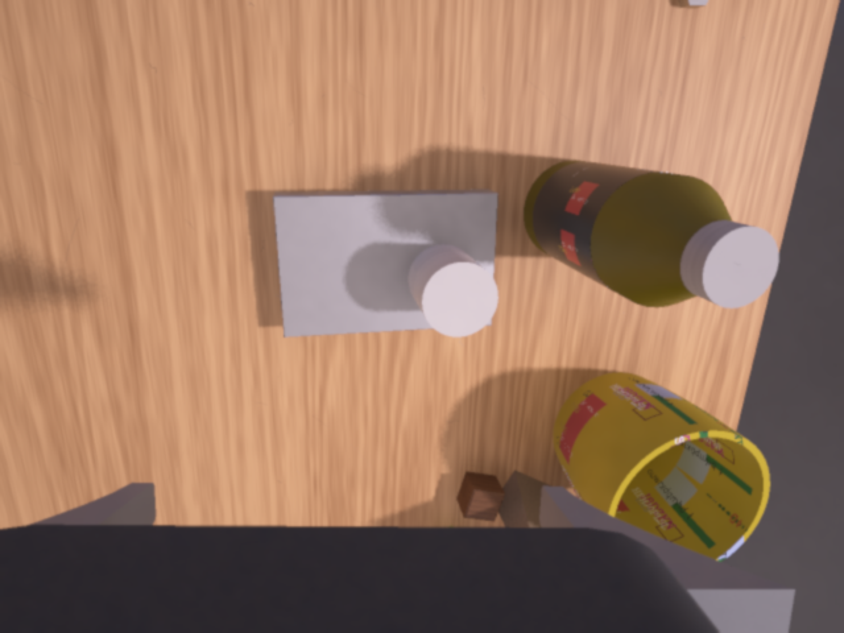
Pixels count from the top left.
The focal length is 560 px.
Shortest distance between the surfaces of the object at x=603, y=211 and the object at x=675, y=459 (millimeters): 79 mm
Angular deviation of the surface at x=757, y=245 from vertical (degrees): 90 deg
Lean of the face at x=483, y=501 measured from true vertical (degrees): 90 deg
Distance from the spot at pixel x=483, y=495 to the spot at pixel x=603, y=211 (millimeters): 204 mm
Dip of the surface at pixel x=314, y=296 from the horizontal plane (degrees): 0 deg
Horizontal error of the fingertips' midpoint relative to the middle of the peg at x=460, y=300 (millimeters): 63 mm
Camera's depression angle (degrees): 68 deg
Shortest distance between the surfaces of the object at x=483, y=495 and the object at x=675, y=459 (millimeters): 41 mm
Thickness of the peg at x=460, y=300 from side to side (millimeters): 38 mm
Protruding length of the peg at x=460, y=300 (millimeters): 42 mm
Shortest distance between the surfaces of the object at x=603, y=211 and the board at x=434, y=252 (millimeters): 22 mm
